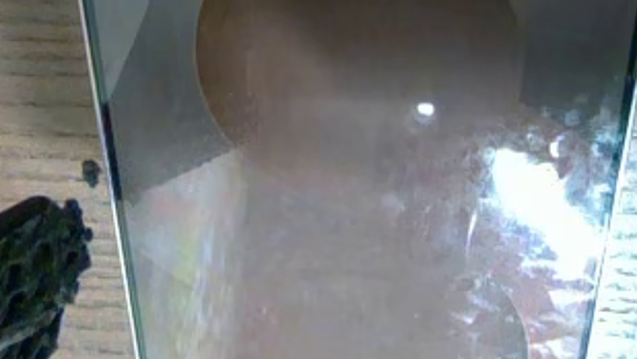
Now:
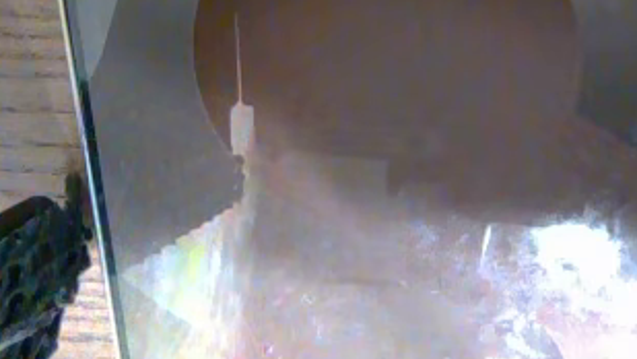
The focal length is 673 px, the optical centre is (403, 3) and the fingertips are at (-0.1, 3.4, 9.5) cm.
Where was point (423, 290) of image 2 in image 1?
[395, 255]
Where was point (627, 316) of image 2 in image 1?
[569, 273]
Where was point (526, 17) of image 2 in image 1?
[478, 21]
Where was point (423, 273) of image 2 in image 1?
[395, 239]
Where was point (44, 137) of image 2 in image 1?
[64, 127]
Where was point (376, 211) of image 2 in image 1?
[353, 186]
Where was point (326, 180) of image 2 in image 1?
[311, 160]
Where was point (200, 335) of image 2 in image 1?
[203, 298]
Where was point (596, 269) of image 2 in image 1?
[541, 232]
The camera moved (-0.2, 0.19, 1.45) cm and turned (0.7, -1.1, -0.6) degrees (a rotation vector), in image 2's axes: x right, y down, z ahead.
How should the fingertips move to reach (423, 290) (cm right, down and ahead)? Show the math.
Same point in image 1: (395, 255)
Lens distortion: small
Without the rotation = (395, 255) rotated by (-0.7, 1.1, 0.6) degrees = (405, 264)
Shift in y = 264 - 290 = -26 px
Pixels from centre = 264 - 3 = 261 px
Depth = (focal length * move down - pixels from centre * move ahead) / shift = (673 * 0.19 - 261 * 1.45) / (-26) = (127.87 - 378.45) / (-26) = -250.58 / (-26) = 9.6 cm
Right of the camera = (x - centre x) * depth / focal length = (423 - 403) * 9.6 / 673 = 0.3 cm
Down from the camera = (y - centre y) * depth / focal length = (290 - 3) * 9.6 / 673 = 4.1 cm
From the fingertips = (right, down, depth) - fingertips = (0.3, 4.1, 9.6) - (-0.1, 3.4, 9.5) = (0.4, 0.7, 0.1) cm
Between the fingers? yes
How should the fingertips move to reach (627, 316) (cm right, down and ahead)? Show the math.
Same point in image 1: (569, 273)
Lens distortion: small
Without the rotation = (569, 273) rotated by (-0.7, 1.1, 0.6) degrees = (581, 286)
Shift in x = 581 - 627 = -46 px
Pixels from centre = 581 - 403 = 178 px
Depth = (focal length * move right - pixels from centre * move ahead) / shift = (673 * (-0.2) - 178 * 1.45) / (-46) = (-134.6 - 258.1) / (-46) = -392.7 / (-46) = 8.5 cm
Right of the camera = (x - centre x) * depth / focal length = (627 - 403) * 8.5 / 673 = 2.8 cm
Down from the camera = (y - centre y) * depth / focal length = (316 - 3) * 8.5 / 673 = 4.0 cm
From the fingertips = (right, down, depth) - fingertips = (2.8, 4.0, 8.5) - (-0.1, 3.4, 9.5) = (2.9, 0.6, -1.0) cm
Between the fingers? maybe
